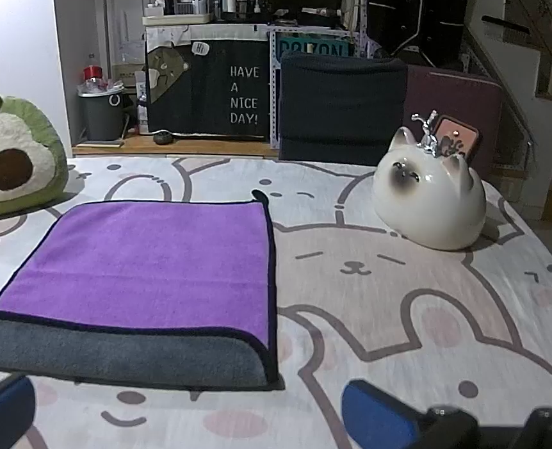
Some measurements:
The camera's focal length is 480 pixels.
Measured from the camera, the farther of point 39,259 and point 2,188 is point 2,188.
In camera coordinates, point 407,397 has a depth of 37.4 centimetres.
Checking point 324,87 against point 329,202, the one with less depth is point 329,202.
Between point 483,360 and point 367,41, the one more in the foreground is point 483,360.
